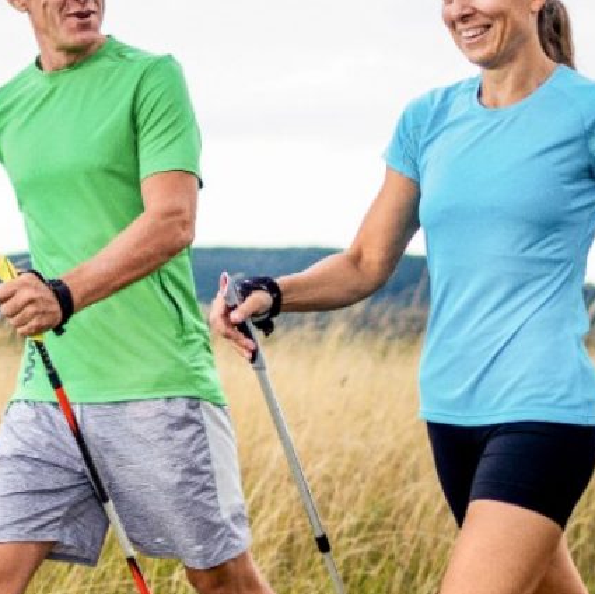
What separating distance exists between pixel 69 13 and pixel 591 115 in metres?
1.72

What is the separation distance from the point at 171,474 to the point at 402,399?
5.00 metres

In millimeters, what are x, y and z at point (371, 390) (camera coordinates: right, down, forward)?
(463, 581, 10118)

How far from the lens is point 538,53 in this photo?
13.1 ft

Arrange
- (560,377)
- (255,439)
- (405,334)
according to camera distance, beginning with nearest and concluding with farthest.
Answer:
(560,377) → (255,439) → (405,334)

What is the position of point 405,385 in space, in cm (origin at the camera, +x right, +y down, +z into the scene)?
(68, 56, 1019)

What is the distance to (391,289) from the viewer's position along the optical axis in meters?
17.2

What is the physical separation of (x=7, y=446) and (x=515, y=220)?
177 centimetres

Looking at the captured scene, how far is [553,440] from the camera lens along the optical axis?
3.64 metres

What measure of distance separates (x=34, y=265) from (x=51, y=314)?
22.7 inches

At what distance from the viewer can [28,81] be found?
4.92 metres

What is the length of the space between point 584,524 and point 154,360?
178 inches

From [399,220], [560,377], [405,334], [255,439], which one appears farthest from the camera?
[405,334]

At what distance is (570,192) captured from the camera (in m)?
3.78

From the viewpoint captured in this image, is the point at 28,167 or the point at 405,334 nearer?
the point at 28,167

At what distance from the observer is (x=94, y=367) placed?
471 centimetres

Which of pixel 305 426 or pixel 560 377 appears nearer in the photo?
pixel 560 377

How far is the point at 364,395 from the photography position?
9.84 m

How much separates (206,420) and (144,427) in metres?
0.20

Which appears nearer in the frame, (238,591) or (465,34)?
(465,34)

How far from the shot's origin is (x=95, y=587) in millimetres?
6423

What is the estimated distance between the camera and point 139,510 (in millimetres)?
4754

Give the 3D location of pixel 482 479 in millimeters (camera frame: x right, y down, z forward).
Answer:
(418, 413, 3661)
